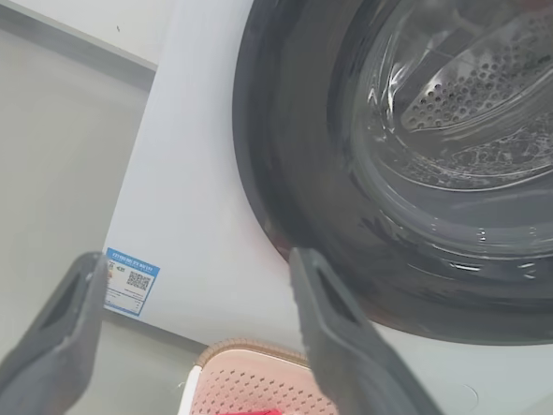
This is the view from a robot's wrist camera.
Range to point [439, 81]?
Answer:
428 mm
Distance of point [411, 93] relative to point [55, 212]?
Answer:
583 mm
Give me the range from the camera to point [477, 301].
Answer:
440 mm
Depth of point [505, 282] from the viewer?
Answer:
433 mm
